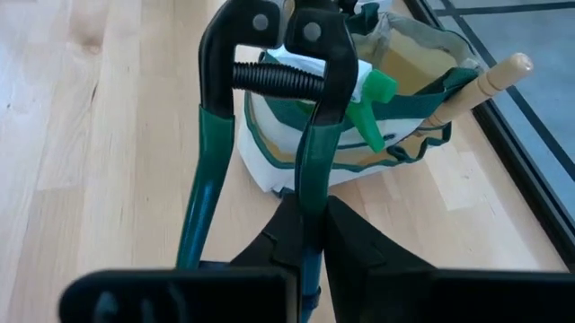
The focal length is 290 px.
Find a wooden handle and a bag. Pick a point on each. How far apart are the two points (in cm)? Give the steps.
Wooden handle: at (514, 68), depth ≈ 18.3 cm
Bag: at (422, 54), depth ≈ 25.8 cm
Difference in the image plane ≈ 4.3 cm
Depth difference = 25.8 - 18.3 = 7.5 cm
Straight-line distance = sqrt(difference in the image plane^2 + depth difference^2) = sqrt(4.3^2 + 7.5^2) = 8.6 cm
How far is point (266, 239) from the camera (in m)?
0.07
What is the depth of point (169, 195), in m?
0.30
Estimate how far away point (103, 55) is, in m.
0.38
